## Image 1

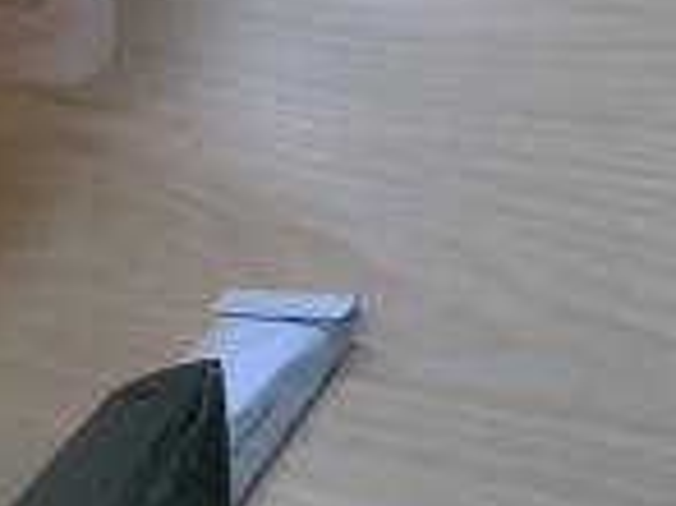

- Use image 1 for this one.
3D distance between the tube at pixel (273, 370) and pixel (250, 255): 0.048 m
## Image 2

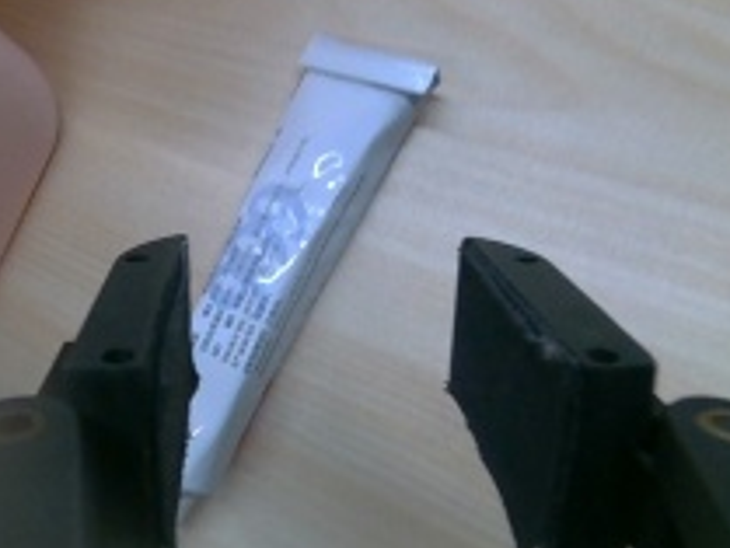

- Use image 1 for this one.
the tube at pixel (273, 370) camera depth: 0.205 m
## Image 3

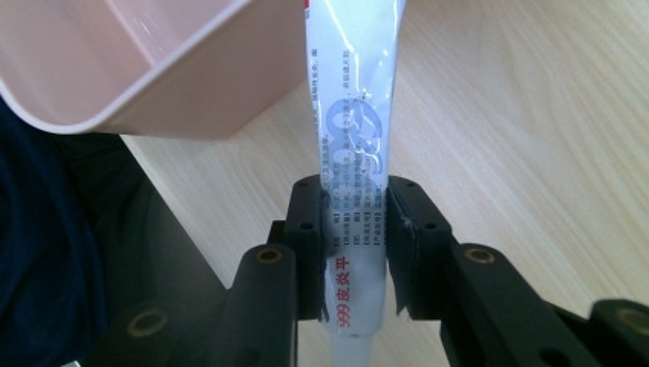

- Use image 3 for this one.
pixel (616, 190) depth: 0.217 m
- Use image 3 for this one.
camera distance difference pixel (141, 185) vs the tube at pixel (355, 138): 0.223 m
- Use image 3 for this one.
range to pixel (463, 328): 0.066 m
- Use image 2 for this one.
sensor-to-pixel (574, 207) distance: 0.183 m
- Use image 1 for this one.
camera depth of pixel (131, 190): 0.271 m
